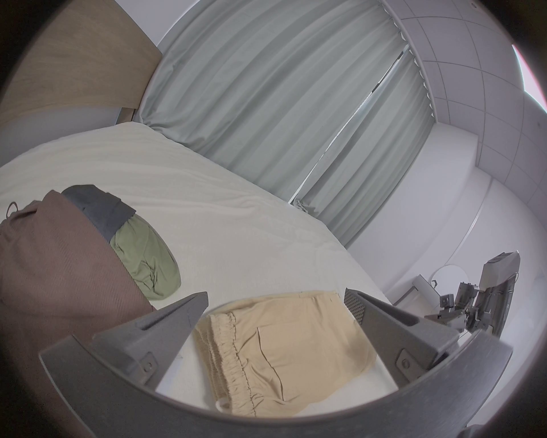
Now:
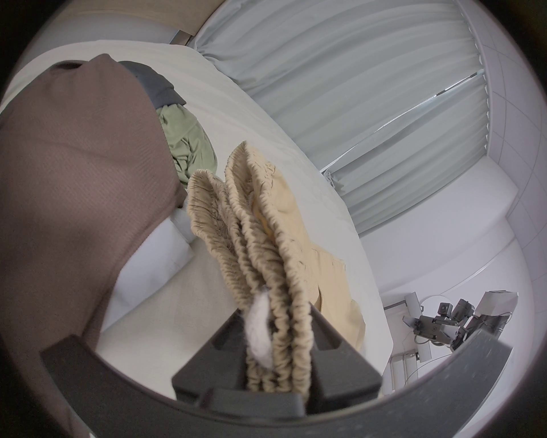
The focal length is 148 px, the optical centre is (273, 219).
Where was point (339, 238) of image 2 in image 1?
[322, 268]
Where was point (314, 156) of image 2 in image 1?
[279, 191]
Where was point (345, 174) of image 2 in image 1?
[313, 196]
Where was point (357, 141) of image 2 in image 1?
[314, 164]
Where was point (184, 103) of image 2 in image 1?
[134, 212]
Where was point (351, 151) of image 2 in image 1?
[311, 175]
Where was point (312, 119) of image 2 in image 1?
[266, 159]
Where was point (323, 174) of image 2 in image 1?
[292, 203]
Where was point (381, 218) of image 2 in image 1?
[361, 222]
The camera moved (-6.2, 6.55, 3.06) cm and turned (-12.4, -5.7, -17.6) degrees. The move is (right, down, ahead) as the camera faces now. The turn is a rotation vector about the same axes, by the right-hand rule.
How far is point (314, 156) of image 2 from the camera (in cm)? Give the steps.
Same point in image 1: (279, 191)
Lens distortion: small
Without the rotation = (279, 191) rotated by (12.4, 5.7, 17.6) degrees = (309, 162)
Disparity in y = 162 − 156 = 6 px, too small to triangulate
Depth by eye ≈ 120.7 cm
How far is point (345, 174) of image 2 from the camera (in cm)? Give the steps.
Same point in image 1: (313, 196)
Lens distortion: too large to triangulate
Depth by eye ≈ 130.8 cm
